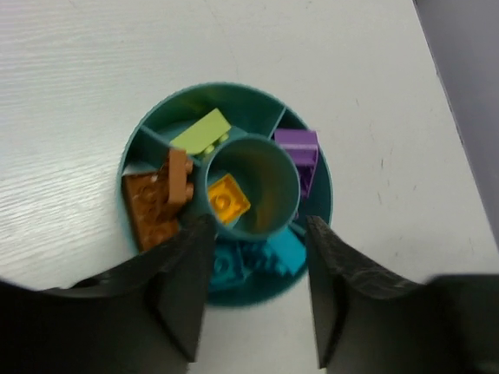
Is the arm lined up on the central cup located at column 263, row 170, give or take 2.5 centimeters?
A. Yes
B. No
B. No
